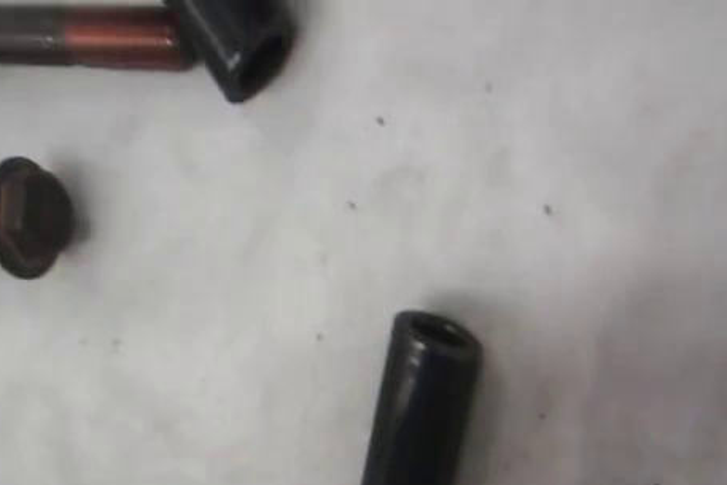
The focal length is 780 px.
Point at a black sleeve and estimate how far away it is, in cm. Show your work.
Pixel: (419, 434)
Opposite edges: (373, 429), (462, 447)
Apparent size = sqrt((462 - 373)^2 + (447 - 429)^2) = 91 px
Real size: about 1.6 cm
Distance from the camera = focal length * real size / apparent size = 780 * 1.6 / 91 = 13.7 cm
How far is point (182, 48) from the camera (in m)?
0.143
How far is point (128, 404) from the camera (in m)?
0.173
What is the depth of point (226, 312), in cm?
15.9
